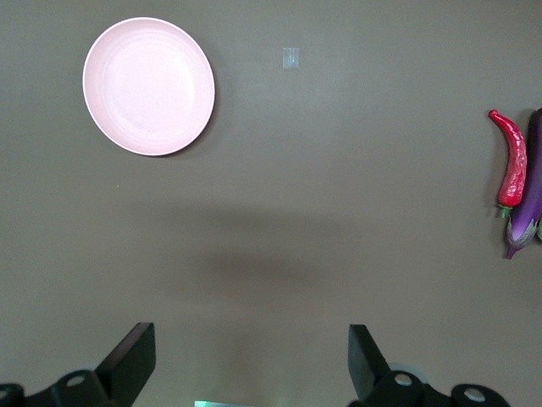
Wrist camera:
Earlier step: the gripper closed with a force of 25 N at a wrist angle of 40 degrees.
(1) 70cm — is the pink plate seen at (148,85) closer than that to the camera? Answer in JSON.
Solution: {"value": true}
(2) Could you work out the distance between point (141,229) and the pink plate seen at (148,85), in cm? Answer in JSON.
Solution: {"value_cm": 23.7}
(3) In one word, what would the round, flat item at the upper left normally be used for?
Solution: Serving
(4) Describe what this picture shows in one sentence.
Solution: A pale pink plate sits on a grey surface with a red chili and a purple eggplant at the right edge, and two black gripper fingers reach in from the bottom.
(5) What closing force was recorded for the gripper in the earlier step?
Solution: 25 N
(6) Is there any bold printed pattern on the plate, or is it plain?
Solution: The plate is plain, with no bold printed pattern on it.
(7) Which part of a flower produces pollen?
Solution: The anther, part of the stamen
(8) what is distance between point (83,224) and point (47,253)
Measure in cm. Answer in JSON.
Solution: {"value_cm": 8.8}
